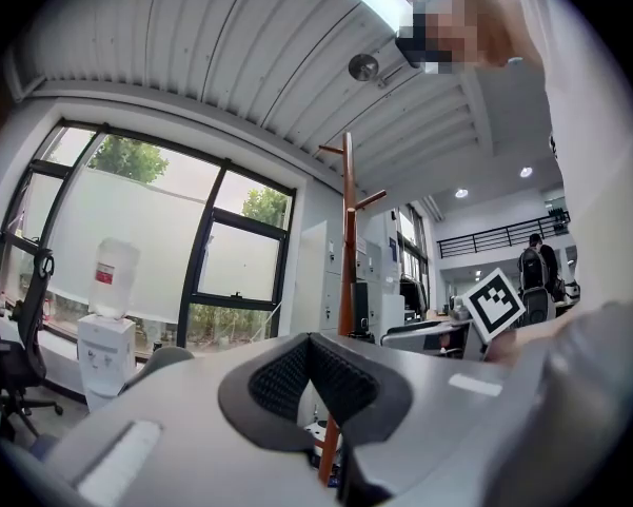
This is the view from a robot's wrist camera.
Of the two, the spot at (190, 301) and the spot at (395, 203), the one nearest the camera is the spot at (190, 301).
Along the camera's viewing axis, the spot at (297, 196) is 6.7 feet out.
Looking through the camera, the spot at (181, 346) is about 3.3 feet away.
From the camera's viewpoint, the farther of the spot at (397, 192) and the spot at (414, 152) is the spot at (397, 192).
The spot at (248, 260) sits 5.3 feet from the camera.
